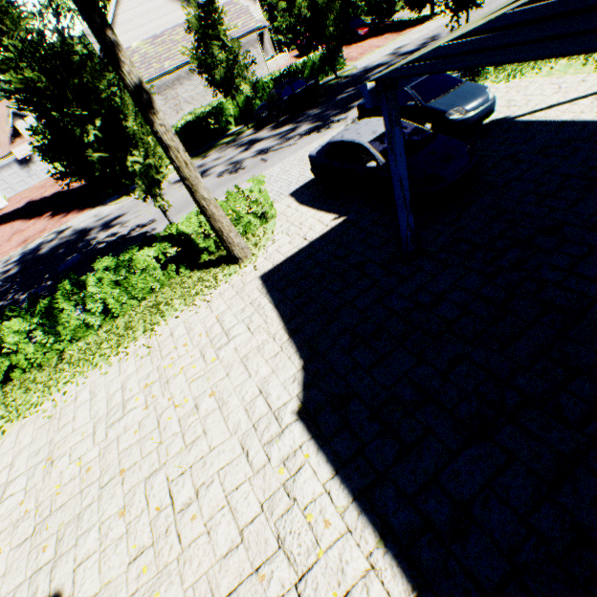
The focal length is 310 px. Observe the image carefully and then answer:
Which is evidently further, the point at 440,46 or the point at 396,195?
the point at 396,195

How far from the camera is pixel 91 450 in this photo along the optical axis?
5.78 m

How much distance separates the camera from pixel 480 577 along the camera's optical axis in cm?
297

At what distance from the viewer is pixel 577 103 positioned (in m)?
8.53

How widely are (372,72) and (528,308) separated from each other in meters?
22.5

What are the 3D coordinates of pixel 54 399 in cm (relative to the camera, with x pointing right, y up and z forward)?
(-583, -241, 726)

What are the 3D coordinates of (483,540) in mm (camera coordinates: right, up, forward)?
(1871, -2446, 3142)

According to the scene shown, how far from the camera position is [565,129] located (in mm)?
7831

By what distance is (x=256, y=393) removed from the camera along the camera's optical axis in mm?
5376

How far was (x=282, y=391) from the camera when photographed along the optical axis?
17.1ft

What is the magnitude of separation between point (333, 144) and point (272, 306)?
5.13 m

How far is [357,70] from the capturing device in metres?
23.2

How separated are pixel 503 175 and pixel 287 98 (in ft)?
56.0

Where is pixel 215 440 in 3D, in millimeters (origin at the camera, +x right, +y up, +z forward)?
(-1354, -2317, 5000)

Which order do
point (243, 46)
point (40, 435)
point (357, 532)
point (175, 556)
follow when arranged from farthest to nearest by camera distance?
point (243, 46) → point (40, 435) → point (175, 556) → point (357, 532)

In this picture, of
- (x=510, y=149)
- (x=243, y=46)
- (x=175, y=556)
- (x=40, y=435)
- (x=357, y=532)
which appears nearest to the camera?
(x=357, y=532)

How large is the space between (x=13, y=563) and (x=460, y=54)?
9211mm

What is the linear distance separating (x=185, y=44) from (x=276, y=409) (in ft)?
96.1

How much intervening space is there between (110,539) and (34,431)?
3872mm

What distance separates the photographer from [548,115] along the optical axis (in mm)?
8634

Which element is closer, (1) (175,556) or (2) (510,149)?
(1) (175,556)

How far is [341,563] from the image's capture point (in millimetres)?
3390

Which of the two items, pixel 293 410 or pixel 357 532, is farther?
pixel 293 410
